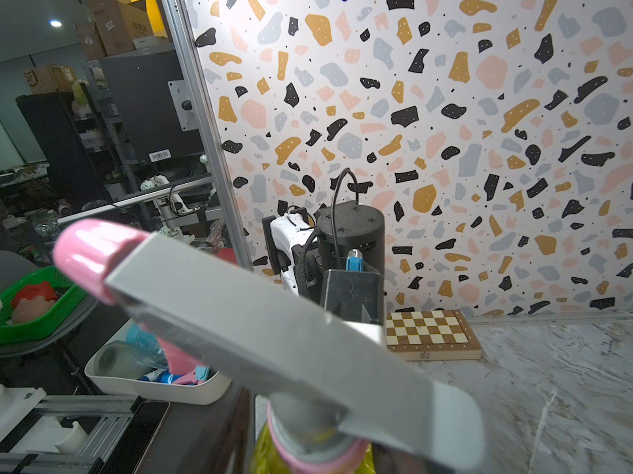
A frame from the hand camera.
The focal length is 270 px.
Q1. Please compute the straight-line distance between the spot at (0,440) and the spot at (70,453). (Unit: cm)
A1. around 16.9 centimeters

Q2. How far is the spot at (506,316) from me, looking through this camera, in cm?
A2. around 73.3 centimeters

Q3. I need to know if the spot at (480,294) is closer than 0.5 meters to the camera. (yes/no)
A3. no

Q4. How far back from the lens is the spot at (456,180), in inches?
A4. around 24.8 inches

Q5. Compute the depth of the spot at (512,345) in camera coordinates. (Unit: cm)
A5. around 62.4 centimeters

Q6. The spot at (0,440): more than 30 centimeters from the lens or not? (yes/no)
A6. yes

